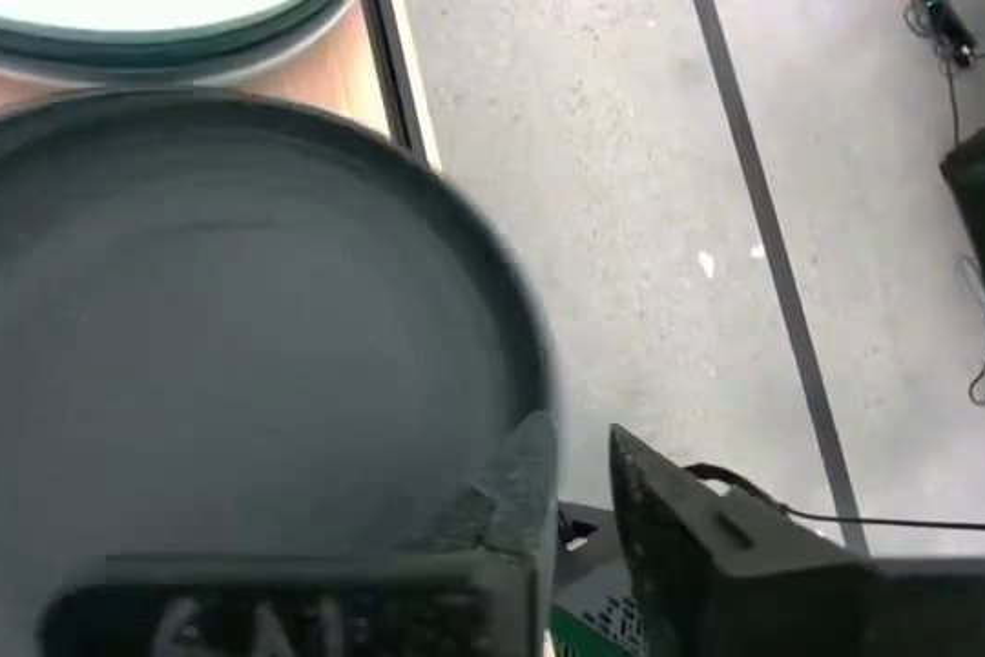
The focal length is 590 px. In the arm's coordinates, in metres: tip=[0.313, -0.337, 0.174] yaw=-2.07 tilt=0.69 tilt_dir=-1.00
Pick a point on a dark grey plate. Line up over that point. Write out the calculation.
Dark grey plate: pixel (207, 347)
Going straight down, the gripper lands at: (422, 450)
Gap right in the image: about -0.078 m
Gap up in the image: about 0.034 m
Image right, in the arm's axes = (cos(yaw), sin(yaw)) = (cos(-2.07), sin(-2.07)) = (-0.479, -0.878)
Image up, in the arm's axes = (-sin(yaw), cos(yaw)) = (0.878, -0.479)
Move = gap right * image right + gap up * image up = -0.078 * (-0.479, -0.878) + 0.034 * (0.878, -0.479) = (0.067, 0.052) m
Goal = tip + move = (0.313, -0.337) + (0.067, 0.052) = (0.380, -0.285) m
Length of the move = sqrt(0.067^2 + 0.052^2) = 0.085 m
Lined up before the move (within 0.02 m)? 0.085 >= 0.02, so no
